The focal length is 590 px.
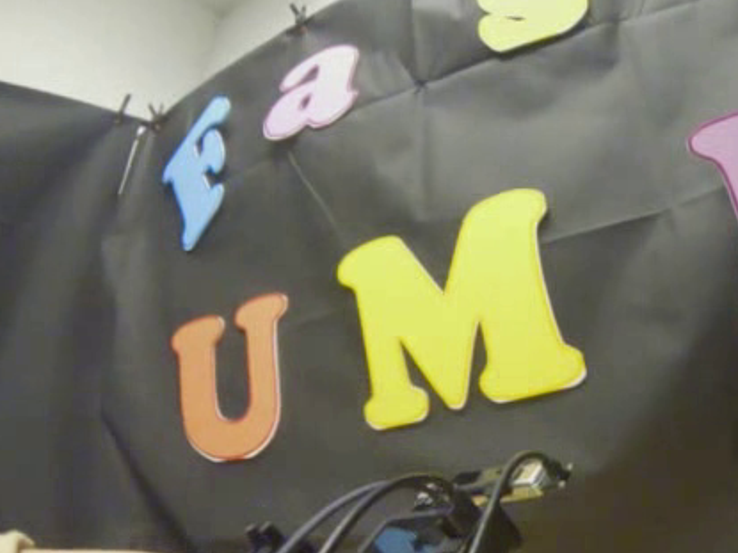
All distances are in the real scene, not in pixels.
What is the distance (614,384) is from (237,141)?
1047 millimetres

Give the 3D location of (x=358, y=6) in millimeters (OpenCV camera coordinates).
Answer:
(-109, -686, 1205)

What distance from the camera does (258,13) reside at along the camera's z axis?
5.159ft

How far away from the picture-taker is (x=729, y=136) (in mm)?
570

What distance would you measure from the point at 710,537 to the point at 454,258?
0.543 m

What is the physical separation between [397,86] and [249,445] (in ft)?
2.449

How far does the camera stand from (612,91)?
2.444ft

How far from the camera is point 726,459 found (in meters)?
0.504

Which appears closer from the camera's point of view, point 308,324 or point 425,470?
point 425,470

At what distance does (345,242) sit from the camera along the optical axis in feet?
3.142

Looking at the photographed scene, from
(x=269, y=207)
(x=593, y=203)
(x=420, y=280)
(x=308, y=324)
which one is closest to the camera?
(x=593, y=203)

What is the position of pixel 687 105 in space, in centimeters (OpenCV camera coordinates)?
(39.6, -27.5, 64.8)

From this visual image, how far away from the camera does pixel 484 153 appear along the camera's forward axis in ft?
2.782

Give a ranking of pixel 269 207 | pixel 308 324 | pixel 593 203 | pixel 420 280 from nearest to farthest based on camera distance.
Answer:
pixel 593 203
pixel 420 280
pixel 308 324
pixel 269 207

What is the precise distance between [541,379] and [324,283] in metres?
0.428

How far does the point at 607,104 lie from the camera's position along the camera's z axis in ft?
2.437

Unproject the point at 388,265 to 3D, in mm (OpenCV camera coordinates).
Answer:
(30, -18, 880)

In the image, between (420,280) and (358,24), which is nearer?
(420,280)

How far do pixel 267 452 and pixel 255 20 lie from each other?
1345 millimetres

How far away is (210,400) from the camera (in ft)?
3.486

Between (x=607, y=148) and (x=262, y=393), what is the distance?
2.320 ft

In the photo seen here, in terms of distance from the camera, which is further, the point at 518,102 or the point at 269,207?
the point at 269,207

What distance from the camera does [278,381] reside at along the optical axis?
95.5 cm
